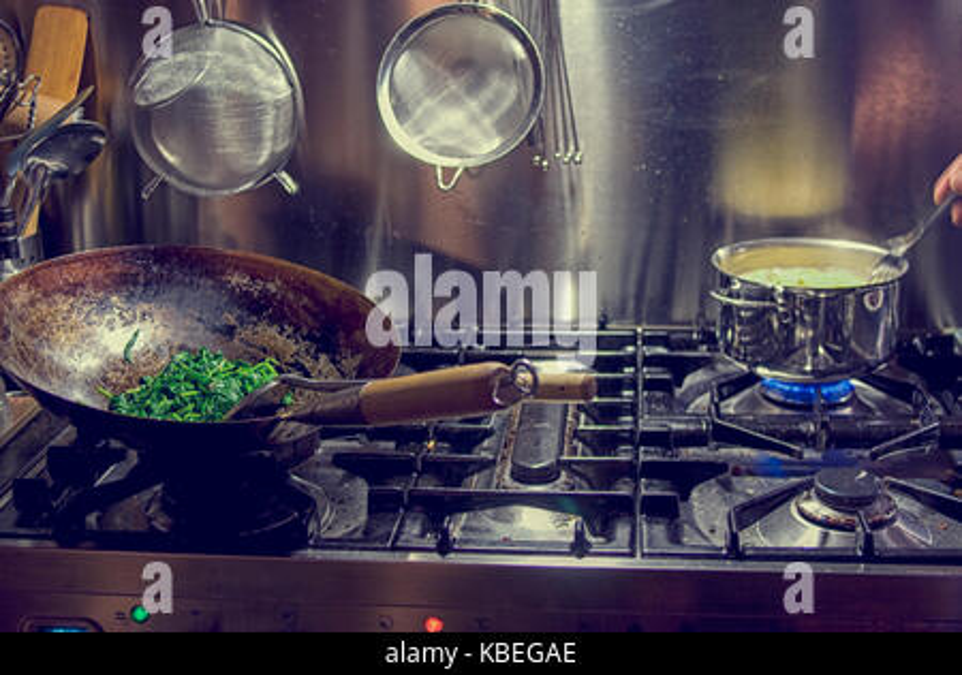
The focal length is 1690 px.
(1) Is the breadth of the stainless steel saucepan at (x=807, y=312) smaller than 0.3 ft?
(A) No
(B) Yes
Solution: A
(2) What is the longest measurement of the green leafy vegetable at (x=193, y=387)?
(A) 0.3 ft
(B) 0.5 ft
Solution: B
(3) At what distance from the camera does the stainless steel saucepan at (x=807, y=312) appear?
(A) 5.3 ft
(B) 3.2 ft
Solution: A
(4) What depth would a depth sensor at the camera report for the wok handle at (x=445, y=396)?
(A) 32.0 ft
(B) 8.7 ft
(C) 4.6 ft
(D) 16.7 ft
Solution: C
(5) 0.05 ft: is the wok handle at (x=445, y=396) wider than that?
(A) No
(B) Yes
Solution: B
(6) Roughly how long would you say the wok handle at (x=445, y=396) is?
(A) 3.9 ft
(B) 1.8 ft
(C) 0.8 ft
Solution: C
